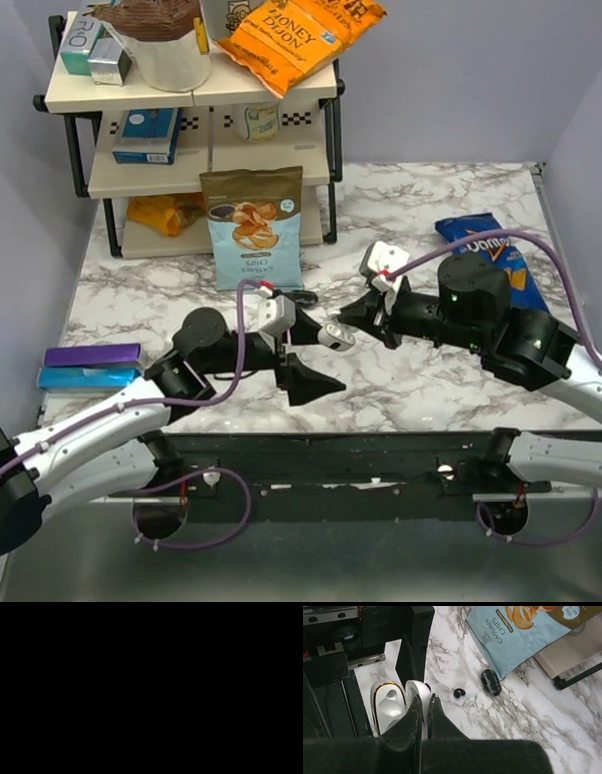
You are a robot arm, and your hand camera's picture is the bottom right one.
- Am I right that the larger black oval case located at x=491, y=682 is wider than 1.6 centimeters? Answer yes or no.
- Yes
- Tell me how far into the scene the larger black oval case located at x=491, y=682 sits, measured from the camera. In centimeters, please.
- I'd estimate 46.9 centimeters.
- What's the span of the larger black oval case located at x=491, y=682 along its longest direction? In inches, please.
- It's about 2.6 inches long.
